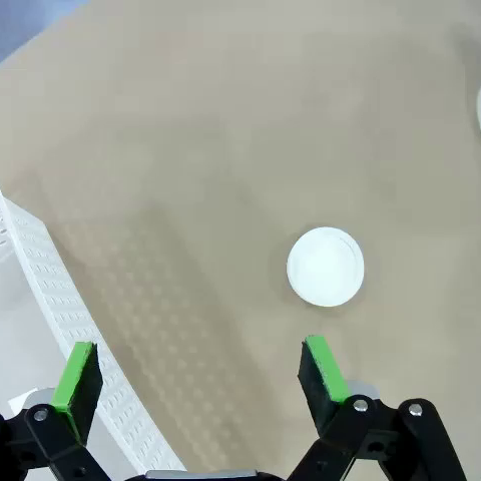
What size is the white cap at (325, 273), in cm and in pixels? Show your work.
Actual size ≈ 5.6 cm
Edge pixels: (325, 226), (325, 307)
Apparent size = 307 − 226 = 81 px
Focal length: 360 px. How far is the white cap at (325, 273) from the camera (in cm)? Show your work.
Distance = focal length × actual size / apparent size = 360 × 5.6 / 81 = 24.9 cm
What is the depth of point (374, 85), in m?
0.264
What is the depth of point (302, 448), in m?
0.235
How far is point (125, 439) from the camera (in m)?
0.187
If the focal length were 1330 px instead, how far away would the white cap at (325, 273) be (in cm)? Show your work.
Distance = focal length × actual size / apparent size = 1330 × 5.6 / 81 = 92.0 cm
